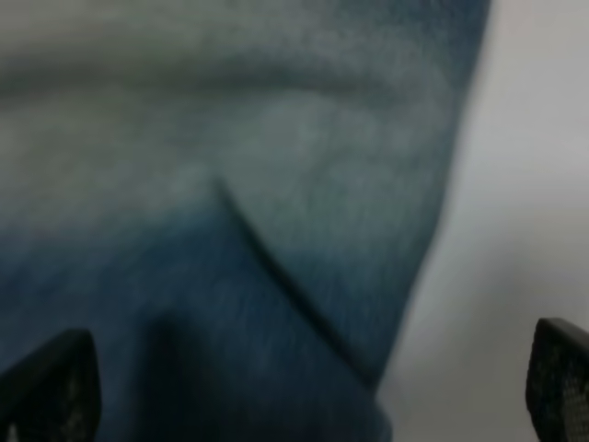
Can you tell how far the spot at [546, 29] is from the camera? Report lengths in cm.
23.1 cm
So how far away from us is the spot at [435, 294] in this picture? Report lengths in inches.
9.4 in
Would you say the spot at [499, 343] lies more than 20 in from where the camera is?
no
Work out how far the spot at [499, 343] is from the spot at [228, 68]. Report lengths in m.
0.165 m
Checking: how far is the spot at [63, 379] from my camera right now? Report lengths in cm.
9.5 cm
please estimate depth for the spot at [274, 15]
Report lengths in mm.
190 mm
